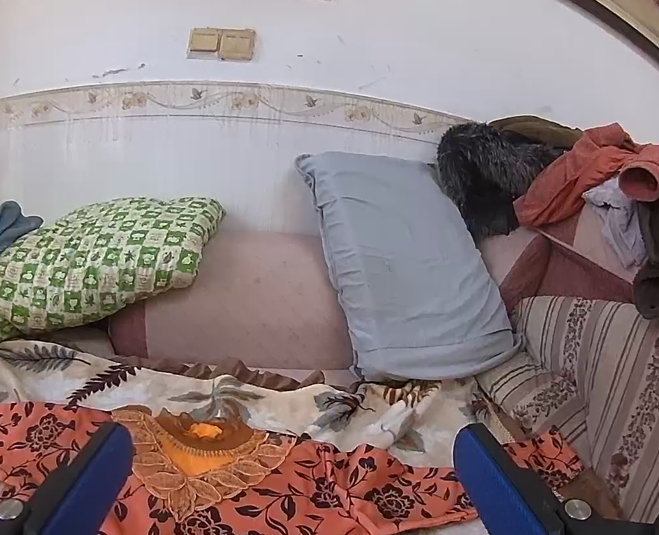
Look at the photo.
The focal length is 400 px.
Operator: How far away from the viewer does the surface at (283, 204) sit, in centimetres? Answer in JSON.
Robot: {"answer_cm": 101.7}
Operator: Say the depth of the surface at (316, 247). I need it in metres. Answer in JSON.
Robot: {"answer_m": 0.905}
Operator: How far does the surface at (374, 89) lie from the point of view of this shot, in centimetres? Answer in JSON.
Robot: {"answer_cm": 96.8}
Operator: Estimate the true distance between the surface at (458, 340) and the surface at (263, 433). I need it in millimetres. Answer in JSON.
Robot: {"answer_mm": 397}
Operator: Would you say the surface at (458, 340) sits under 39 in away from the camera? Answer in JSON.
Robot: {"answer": true}
